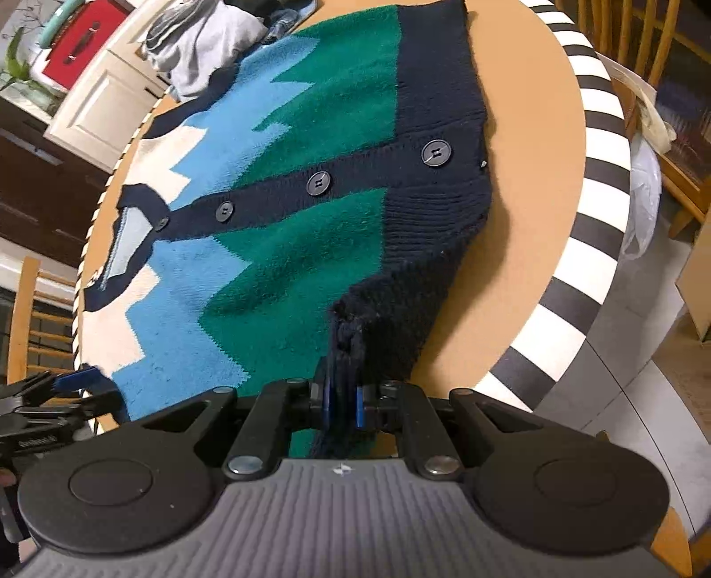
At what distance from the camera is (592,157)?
0.530 feet

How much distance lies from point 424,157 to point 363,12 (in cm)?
24.6

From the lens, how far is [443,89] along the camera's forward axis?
0.727 feet

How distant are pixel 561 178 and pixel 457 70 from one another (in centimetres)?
13.3

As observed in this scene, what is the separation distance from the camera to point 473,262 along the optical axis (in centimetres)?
18.8

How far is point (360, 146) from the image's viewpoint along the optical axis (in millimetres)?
239

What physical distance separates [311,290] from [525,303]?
0.136 meters

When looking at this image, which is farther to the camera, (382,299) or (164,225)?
(164,225)

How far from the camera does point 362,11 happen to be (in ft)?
0.931

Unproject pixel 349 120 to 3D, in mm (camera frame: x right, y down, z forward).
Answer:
(4, -144, 252)

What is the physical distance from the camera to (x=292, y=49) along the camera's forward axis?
339 mm

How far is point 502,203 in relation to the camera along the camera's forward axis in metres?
0.188

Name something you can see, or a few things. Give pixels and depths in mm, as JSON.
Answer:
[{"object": "round worktop", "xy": [533, 147], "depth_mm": 186}, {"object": "cardigan", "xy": [284, 231], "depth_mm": 235}]

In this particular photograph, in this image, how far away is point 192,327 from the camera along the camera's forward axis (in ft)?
0.917

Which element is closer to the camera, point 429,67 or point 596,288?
point 596,288

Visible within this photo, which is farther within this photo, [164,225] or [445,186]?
[164,225]

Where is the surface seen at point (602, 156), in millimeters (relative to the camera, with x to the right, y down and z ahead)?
(172, -91, 157)

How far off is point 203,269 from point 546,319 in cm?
27.3
